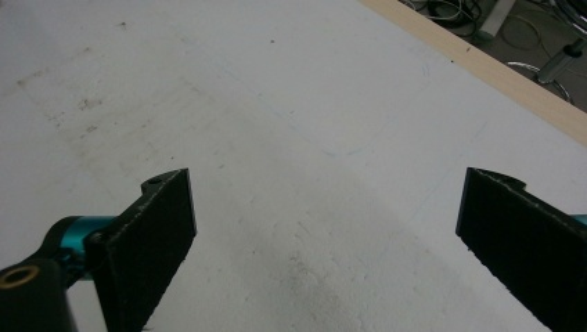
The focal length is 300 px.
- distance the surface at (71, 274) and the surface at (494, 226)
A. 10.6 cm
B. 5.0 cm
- A. 10.6 cm
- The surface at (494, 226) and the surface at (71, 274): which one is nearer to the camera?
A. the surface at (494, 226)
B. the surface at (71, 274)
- B. the surface at (71, 274)
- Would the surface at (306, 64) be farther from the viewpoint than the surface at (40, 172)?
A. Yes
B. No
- A. Yes
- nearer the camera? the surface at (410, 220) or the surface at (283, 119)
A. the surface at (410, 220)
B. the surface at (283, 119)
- A. the surface at (410, 220)
